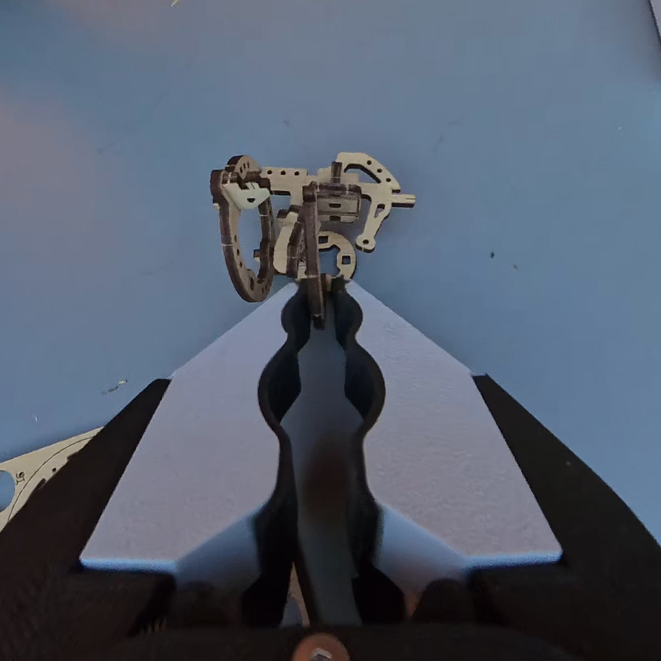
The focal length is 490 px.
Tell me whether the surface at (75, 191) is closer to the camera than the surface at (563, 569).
nope
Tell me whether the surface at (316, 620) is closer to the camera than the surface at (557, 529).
nope
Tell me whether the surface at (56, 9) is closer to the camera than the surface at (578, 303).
nope
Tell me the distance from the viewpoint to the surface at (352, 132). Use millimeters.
Roughly 176 mm from the viewpoint.
